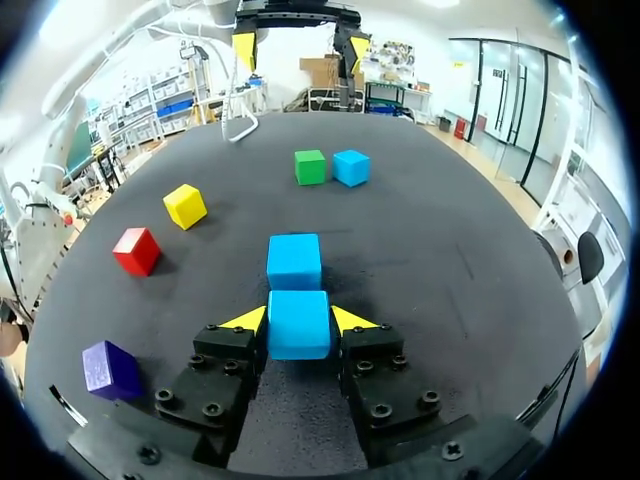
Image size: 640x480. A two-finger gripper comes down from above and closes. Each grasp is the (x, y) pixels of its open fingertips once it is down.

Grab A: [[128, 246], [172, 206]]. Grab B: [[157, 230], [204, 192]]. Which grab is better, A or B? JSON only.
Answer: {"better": "B", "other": "misses"}

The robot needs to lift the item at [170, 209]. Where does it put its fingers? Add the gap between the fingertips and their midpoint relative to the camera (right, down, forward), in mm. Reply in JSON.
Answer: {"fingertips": [[158, 218], [222, 206]], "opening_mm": 77, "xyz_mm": [-120, -20, 191]}

